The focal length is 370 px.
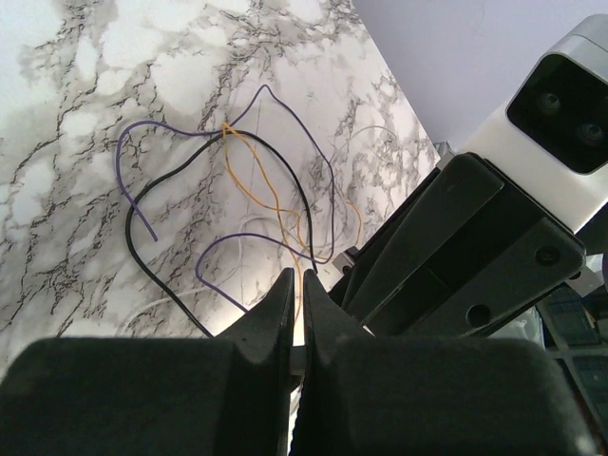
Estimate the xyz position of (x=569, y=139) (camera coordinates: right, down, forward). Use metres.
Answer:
(0.097, -0.033, 0.134)

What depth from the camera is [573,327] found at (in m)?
2.443

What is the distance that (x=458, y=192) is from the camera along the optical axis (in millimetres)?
143

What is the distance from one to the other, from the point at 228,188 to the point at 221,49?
0.404 feet

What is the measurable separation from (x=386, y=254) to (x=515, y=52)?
604 mm

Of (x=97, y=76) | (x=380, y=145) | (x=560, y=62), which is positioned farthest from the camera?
(x=380, y=145)

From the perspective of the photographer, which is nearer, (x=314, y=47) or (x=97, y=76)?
(x=97, y=76)

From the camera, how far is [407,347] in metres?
0.033

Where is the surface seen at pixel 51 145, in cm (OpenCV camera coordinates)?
(-12.9, -4.3, 18.8)

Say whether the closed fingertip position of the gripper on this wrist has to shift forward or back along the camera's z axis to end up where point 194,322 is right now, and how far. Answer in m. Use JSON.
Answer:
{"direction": "forward", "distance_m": 0.071}

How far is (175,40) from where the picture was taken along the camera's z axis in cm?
26.9

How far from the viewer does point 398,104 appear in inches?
22.54

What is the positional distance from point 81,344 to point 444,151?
2.441 ft

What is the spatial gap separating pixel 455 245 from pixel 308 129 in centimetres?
25.1

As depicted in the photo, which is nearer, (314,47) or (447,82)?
(314,47)

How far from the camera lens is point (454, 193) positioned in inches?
5.66

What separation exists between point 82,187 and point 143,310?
7.3 cm

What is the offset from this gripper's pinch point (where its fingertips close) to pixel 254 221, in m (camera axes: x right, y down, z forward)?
(-0.031, -0.024, 0.130)

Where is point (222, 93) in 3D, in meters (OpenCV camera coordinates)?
(-0.064, -0.107, 0.292)

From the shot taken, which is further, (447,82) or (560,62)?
(447,82)

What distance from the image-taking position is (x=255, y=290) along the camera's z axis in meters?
0.263

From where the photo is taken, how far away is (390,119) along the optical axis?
53.3 cm

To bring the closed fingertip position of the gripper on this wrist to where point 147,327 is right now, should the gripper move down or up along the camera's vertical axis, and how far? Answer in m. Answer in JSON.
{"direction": "down", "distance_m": 0.035}

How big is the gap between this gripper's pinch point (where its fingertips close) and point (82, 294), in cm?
10.8

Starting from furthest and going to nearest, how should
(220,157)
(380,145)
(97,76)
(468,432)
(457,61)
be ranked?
(457,61), (380,145), (220,157), (97,76), (468,432)

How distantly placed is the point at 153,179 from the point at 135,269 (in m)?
0.057

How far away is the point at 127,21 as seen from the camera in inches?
9.53
